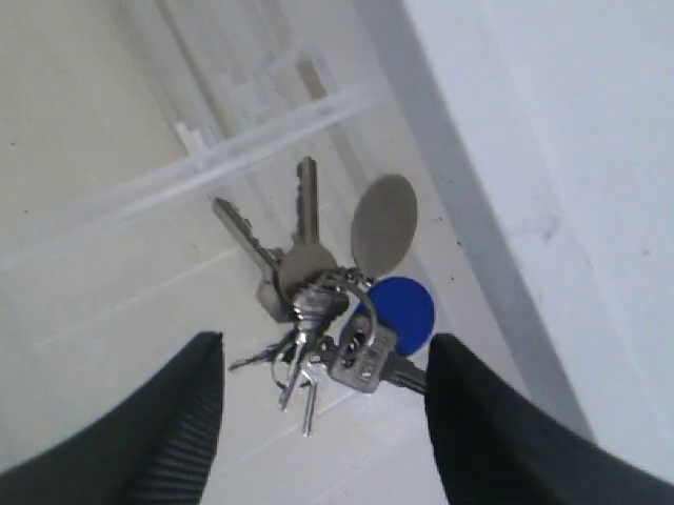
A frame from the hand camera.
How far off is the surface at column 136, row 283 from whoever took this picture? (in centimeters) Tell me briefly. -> Roughly 30.8 centimetres from the viewpoint.
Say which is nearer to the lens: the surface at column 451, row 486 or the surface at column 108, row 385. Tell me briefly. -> The surface at column 451, row 486 is closest.
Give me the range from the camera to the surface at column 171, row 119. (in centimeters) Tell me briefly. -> 31.9 centimetres, roughly.
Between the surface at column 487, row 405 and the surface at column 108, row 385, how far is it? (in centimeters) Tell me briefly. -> Just about 27.1 centimetres.
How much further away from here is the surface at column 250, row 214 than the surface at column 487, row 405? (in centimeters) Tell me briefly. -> 25.0 centimetres.
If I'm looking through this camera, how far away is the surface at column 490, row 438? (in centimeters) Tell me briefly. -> Somewhere near 8.2 centimetres.
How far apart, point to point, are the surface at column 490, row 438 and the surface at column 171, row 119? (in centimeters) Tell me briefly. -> Straight line: 28.6 centimetres.
